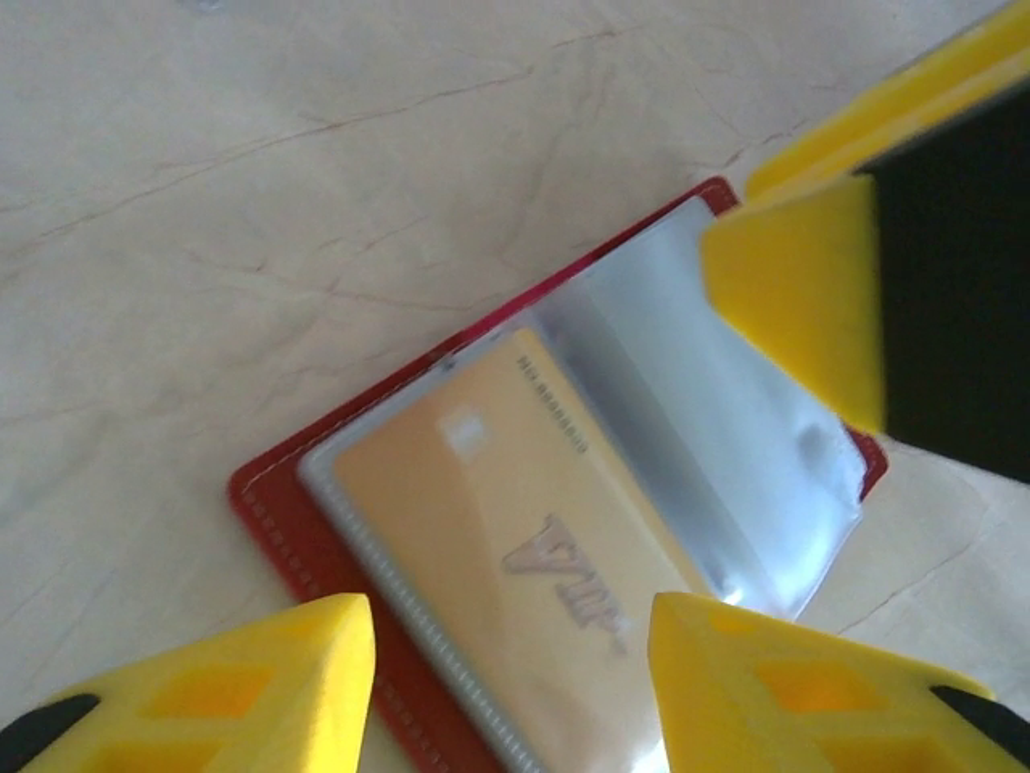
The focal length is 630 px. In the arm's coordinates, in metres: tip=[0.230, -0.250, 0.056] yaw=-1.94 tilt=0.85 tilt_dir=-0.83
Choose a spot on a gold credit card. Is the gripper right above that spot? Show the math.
Gold credit card: at (515, 548)
Going straight down, the gripper lands at: (440, 617)
Offset right in the image: about 0.016 m
Offset up in the image: about 0.013 m
Image right, in the arm's axes = (cos(yaw), sin(yaw)) = (cos(-1.94), sin(-1.94)) = (-0.361, -0.933)
Image up, in the arm's axes = (-sin(yaw), cos(yaw)) = (0.933, -0.361)
Move = offset right * image right + offset up * image up = 0.016 * (-0.361, -0.933) + 0.013 * (0.933, -0.361) = (0.006, -0.020) m
New position = tip + move = (0.230, -0.250) + (0.006, -0.020) = (0.236, -0.270) m
Distance to move = sqrt(0.006^2 + (-0.020)^2) = 0.021 m
Lined up (within 0.02 m)? 0.021 >= 0.02, so no
